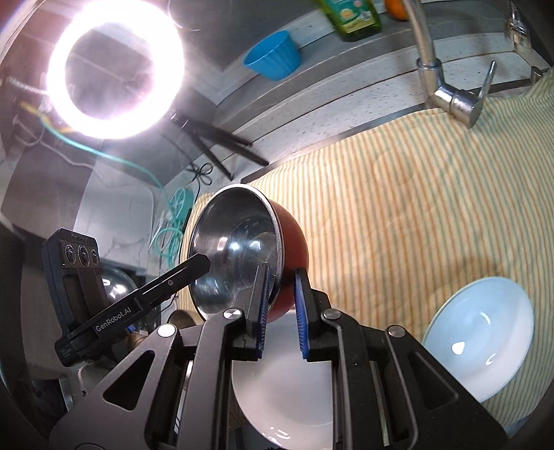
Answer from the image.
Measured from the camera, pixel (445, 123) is 18.8 centimetres away.
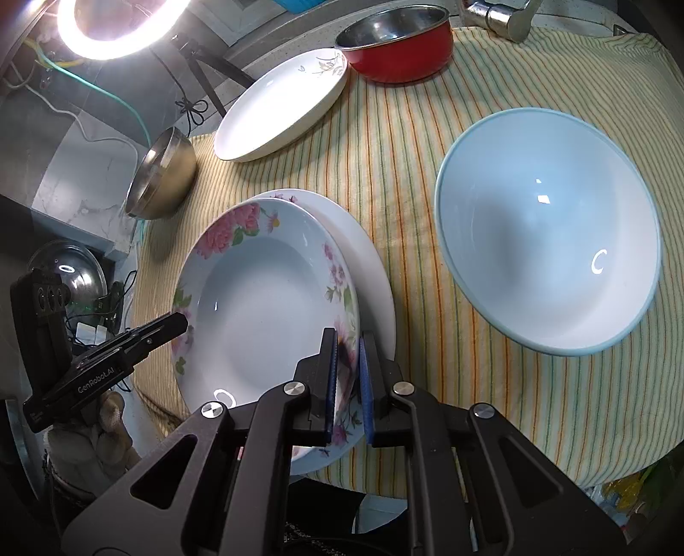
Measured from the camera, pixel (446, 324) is 13.9 centimetres away.
